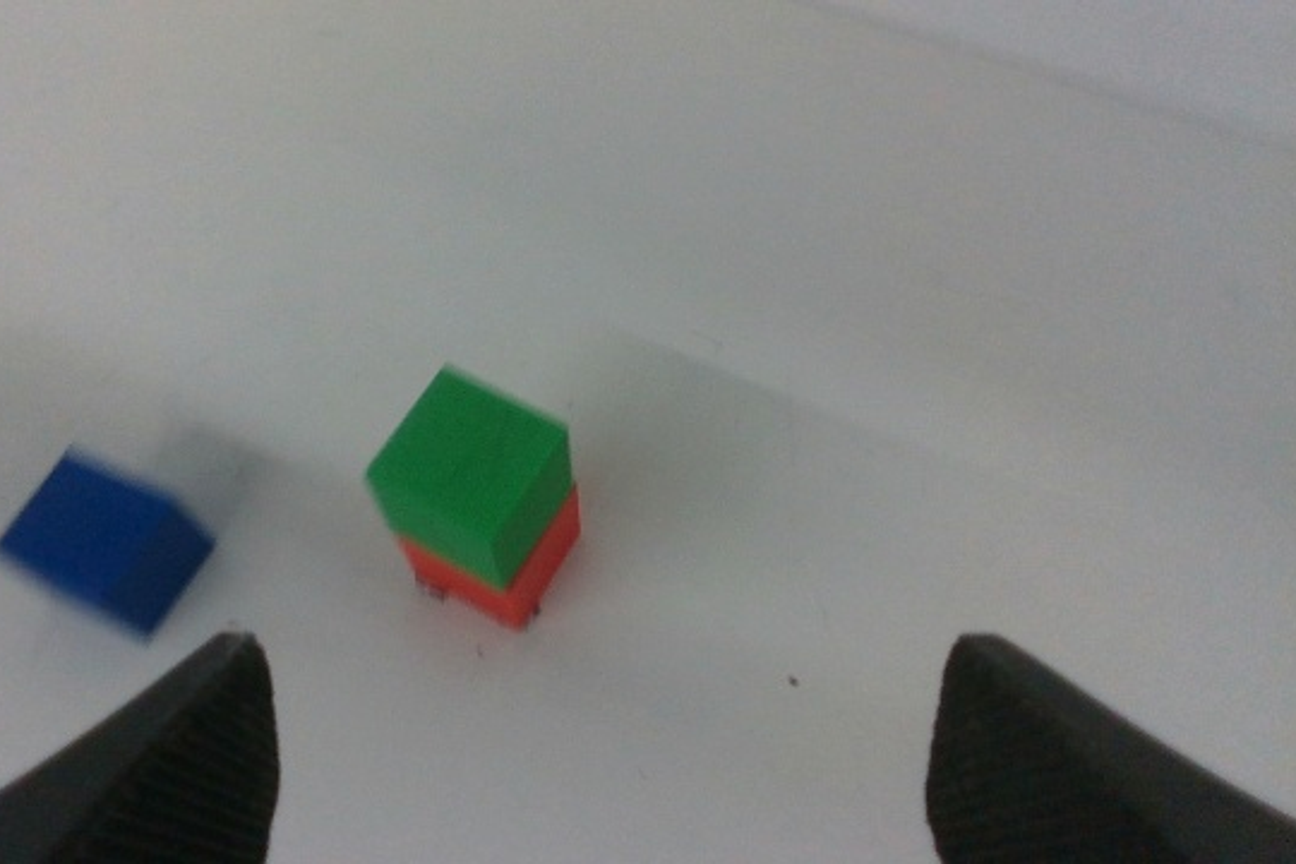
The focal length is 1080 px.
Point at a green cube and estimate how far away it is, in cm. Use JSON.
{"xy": [471, 478], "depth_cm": 35.3}
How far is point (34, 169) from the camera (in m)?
0.548
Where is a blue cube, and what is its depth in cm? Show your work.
Pixel: (102, 536)
Opposite edges: (36, 495), (183, 585)
Span in pixels = √((183 − 36)² + (585 − 495)²) = 172 px
Actual span ≈ 6.5 cm
Depth = focal length × actual span / span in pixels = 1080 × 6.5 / 172 = 40.8 cm
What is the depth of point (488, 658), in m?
0.429
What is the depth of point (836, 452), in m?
0.461
